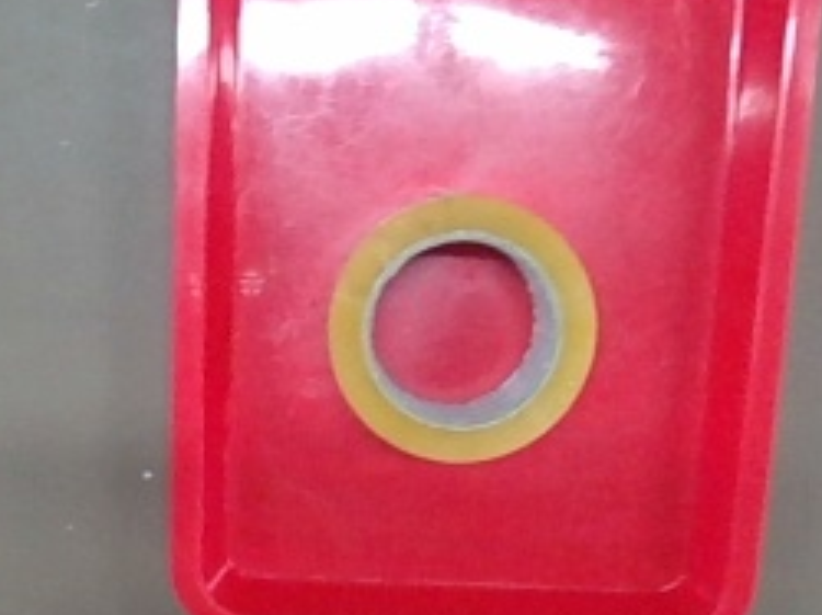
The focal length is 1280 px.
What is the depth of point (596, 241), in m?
0.569
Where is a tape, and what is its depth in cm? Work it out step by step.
Pixel: (491, 425)
Edge pixels: (463, 195), (463, 462)
Span in the image = 462 − 195 = 267 px
True span ≈ 11.6 cm
Distance = focal length × true span ÷ span in the image = 1280 × 11.6 ÷ 267 = 55.6 cm
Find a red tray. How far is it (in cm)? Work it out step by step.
Pixel: (580, 50)
Edge pixels: (177, 251), (789, 271)
Span in the image = √((789 − 177)² + (271 − 251)²) = 612 px
True span ≈ 25.8 cm
Distance = focal length × true span ÷ span in the image = 1280 × 25.8 ÷ 612 = 54.0 cm
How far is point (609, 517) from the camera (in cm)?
59.5
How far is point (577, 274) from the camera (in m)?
0.541
